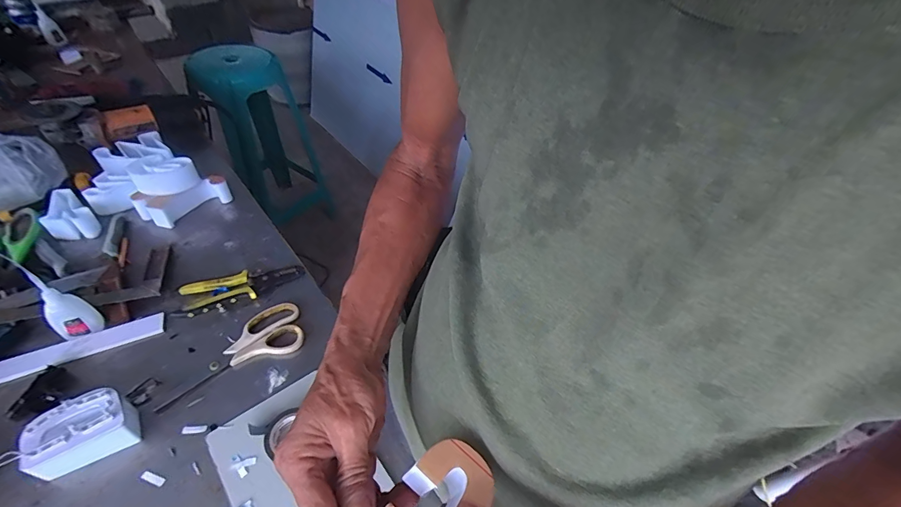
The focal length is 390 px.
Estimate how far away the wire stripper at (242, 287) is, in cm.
58.1
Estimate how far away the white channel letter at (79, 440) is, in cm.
41.3
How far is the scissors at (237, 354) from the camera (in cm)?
51.3
